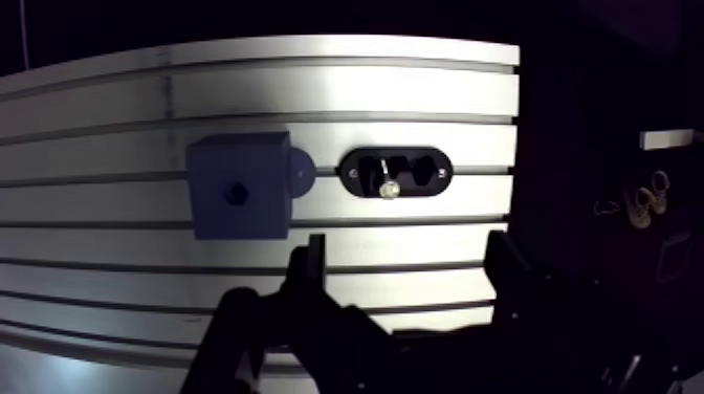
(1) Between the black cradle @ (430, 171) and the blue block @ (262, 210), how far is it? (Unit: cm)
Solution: 14.2
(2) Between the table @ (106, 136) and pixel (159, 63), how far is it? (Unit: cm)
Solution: 9.2
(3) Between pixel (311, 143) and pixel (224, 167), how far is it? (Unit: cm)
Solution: 9.4
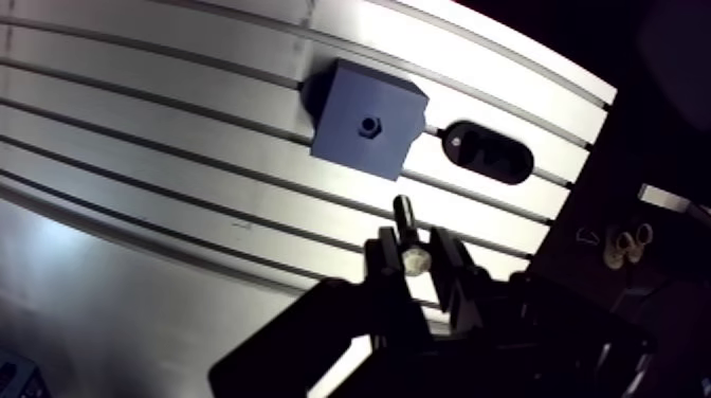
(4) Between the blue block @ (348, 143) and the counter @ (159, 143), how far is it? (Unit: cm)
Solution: 21.0
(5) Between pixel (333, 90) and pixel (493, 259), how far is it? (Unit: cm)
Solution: 28.3
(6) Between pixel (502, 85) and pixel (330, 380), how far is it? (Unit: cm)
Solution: 43.3
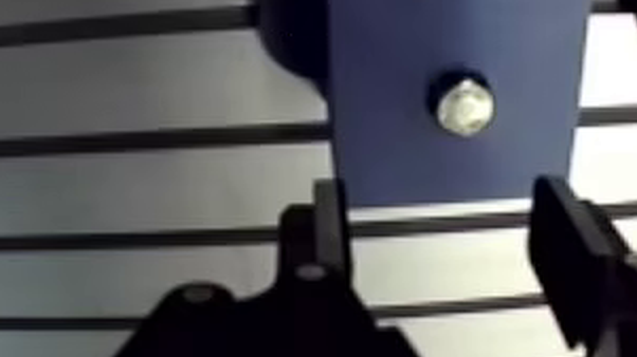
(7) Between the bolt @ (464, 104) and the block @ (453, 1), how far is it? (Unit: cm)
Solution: 3.1
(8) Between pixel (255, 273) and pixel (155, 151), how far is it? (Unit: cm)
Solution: 7.4
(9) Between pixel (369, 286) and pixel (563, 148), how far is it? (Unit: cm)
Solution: 14.5
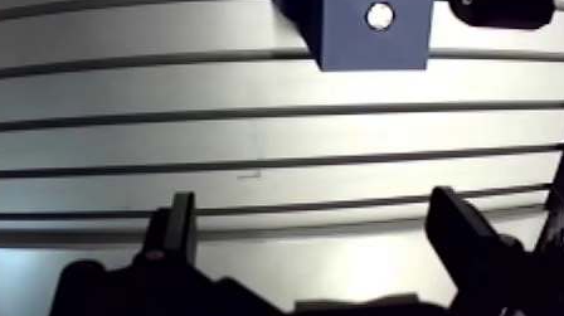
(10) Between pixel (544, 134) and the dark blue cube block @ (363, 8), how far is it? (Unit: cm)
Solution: 27.8
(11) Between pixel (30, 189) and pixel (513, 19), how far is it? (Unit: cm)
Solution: 44.3
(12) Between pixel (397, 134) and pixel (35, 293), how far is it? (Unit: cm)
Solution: 40.5
